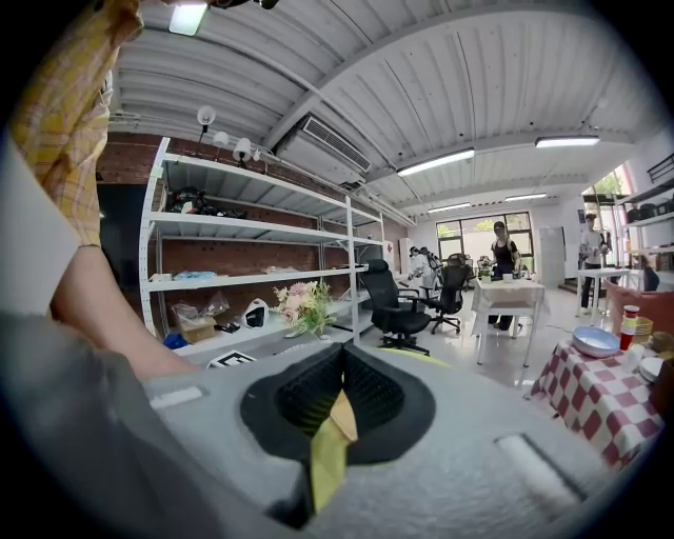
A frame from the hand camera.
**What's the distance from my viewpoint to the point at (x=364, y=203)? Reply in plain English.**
3.80 m.

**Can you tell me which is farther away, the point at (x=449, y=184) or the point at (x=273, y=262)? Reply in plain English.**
The point at (x=449, y=184), it's more distant.

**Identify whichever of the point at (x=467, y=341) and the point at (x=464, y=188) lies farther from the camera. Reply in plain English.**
The point at (x=464, y=188) is the farther one.

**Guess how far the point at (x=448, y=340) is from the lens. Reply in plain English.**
Its depth is about 1.88 m.

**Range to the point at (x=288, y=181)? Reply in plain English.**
Somewhere near 2.27 m.

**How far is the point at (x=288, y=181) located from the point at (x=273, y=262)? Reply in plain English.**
Around 1.31 m, point to point.

